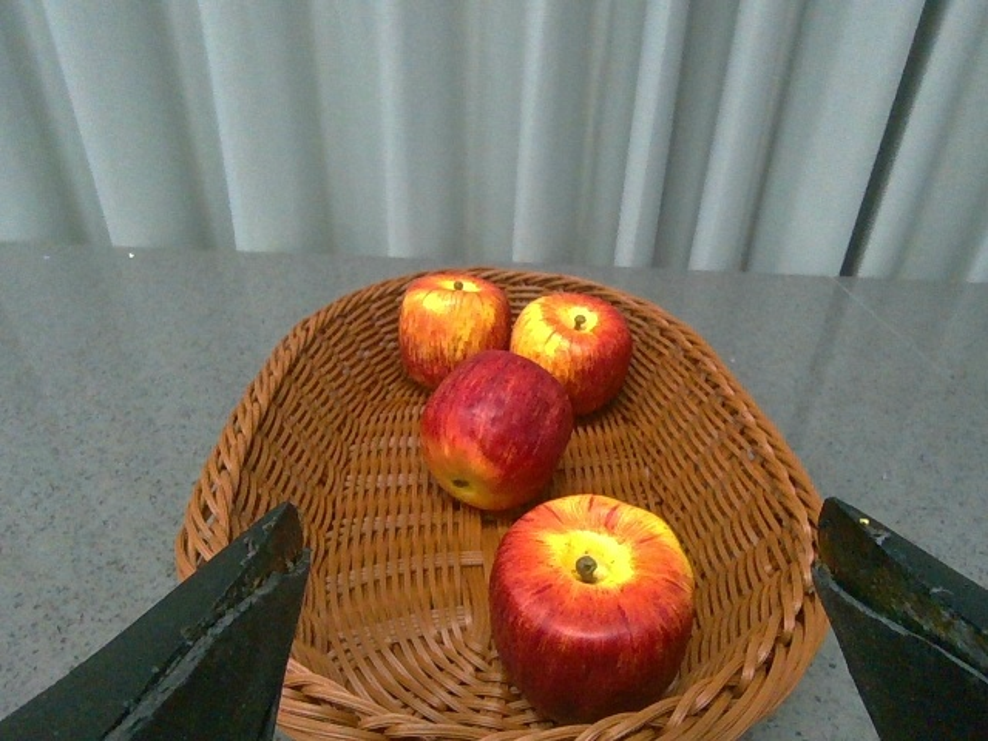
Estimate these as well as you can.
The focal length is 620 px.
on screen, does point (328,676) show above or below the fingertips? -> Below.
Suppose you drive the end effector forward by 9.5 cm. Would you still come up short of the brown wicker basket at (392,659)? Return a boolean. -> False
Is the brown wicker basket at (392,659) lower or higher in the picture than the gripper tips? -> Lower.
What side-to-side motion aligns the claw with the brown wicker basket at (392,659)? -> 46 mm left.
